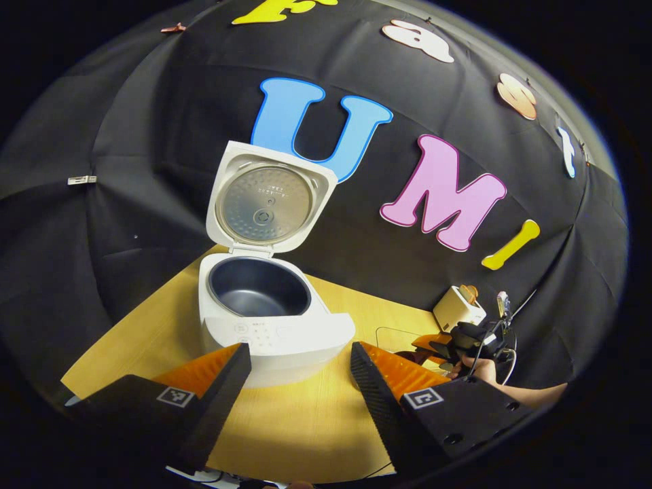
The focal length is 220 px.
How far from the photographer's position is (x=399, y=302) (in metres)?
0.827

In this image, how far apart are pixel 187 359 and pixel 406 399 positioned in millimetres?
395

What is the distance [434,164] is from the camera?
49.1 centimetres

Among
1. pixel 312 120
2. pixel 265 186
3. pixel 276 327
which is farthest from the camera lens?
pixel 312 120

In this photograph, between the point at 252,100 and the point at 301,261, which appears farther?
the point at 301,261

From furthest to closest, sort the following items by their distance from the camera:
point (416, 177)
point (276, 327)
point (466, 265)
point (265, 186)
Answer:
point (466, 265)
point (416, 177)
point (265, 186)
point (276, 327)

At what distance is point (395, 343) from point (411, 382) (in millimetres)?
592

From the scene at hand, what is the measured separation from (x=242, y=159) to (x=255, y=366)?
1.204 feet

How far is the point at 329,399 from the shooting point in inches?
12.81

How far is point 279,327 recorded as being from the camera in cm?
25.6

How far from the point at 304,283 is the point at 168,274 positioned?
587 millimetres

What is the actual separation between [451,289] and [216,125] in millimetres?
1023

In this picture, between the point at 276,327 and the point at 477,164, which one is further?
the point at 477,164

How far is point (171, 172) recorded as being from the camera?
0.505m

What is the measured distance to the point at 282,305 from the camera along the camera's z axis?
19.00 inches

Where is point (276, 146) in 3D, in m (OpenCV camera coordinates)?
(-0.118, -0.281, 0.485)

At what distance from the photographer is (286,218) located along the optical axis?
0.463 m

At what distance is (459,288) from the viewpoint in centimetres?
76.2

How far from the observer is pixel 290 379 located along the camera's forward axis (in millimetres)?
309

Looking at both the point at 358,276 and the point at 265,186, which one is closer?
the point at 265,186

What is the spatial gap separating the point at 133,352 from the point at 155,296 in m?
0.187

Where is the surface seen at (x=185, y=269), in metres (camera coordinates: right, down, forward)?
(-0.403, 0.081, 0.528)

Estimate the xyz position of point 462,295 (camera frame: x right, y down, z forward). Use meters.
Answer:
(0.560, 0.225, 0.735)
